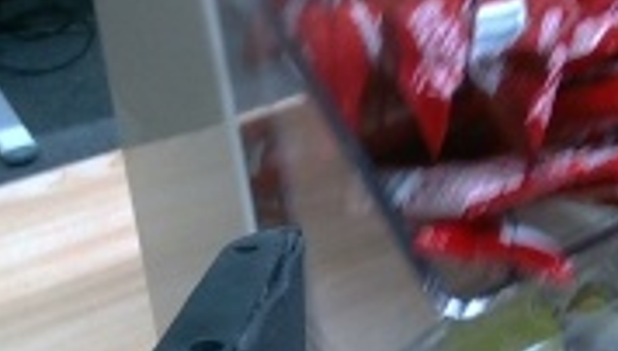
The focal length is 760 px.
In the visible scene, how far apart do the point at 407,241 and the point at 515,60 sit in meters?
0.043

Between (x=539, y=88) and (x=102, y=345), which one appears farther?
(x=102, y=345)

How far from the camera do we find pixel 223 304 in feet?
0.270

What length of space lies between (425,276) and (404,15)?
0.155 feet

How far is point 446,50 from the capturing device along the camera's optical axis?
138mm

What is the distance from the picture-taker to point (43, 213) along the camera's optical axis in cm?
45.6

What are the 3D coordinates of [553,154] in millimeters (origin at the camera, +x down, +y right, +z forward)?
(-4, 45, 134)

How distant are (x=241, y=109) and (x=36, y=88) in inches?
70.59

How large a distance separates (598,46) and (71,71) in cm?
187.1

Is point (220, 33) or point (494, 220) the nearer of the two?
point (494, 220)

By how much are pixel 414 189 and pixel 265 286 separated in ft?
0.212

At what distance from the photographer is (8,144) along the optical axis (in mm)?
1601

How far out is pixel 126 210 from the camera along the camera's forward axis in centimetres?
45.9

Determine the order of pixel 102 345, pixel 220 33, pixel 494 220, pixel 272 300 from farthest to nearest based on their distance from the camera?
pixel 102 345 > pixel 220 33 > pixel 494 220 > pixel 272 300

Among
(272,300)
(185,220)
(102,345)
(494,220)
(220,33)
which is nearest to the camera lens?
(272,300)

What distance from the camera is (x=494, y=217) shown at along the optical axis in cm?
12.7

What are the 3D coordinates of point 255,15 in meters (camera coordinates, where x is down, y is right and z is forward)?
(-0.029, -0.009, 0.144)

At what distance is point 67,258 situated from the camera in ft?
1.396

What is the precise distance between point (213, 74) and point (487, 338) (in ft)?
0.536

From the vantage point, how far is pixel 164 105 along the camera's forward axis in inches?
7.43

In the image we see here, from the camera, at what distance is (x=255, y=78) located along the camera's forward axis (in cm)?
15.3

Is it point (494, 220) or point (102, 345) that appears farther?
point (102, 345)

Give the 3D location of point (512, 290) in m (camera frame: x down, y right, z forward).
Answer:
(0.019, 0.034, 0.123)
